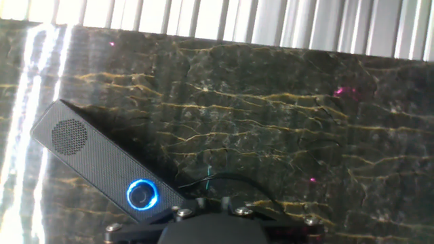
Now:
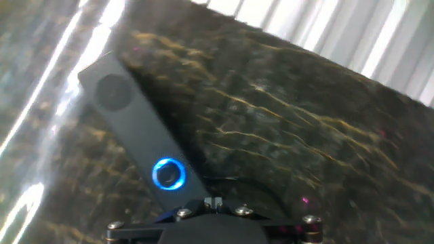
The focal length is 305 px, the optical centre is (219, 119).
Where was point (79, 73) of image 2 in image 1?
[32, 130]
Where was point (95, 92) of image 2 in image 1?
[51, 142]
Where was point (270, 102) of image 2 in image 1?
[218, 98]
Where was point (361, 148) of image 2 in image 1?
[311, 112]
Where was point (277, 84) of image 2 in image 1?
[220, 80]
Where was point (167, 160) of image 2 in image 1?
[137, 182]
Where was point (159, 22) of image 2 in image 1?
[94, 60]
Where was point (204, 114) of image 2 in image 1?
[162, 129]
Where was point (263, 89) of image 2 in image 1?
[208, 89]
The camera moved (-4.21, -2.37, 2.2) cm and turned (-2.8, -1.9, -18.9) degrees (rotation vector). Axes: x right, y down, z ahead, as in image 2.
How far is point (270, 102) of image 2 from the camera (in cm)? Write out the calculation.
In image 1: (218, 98)
Lens distortion: small
Corrected for the turn = (218, 98) rotated by (2.8, 1.9, 18.9) degrees = (237, 86)
Parallax in x = 237 − 270 = -33 px
Pixels from centre = 237 − 219 = 18 px
Depth = (focal length × move right − pixels from centre × move ahead) ÷ parallax = (305 × (-4.21) − 18 × 2.2) ÷ (-33) = (-1284.05 − 39.6) ÷ (-33) = -1323.65 ÷ (-33) = 40.1 cm
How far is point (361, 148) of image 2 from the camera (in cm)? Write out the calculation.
In image 1: (311, 112)
Lens distortion: small
Corrected for the turn = (311, 112) rotated by (2.8, 1.9, 18.9) degrees = (322, 129)
Parallax in x = 322 − 361 = -39 px
Pixels from centre = 322 − 219 = 103 px
Depth = (focal length × move right − pixels from centre × move ahead) ÷ parallax = (305 × (-4.21) − 103 × 2.2) ÷ (-39) = (-1284.05 − 226.6) ÷ (-39) = -1510.65 ÷ (-39) = 38.7 cm
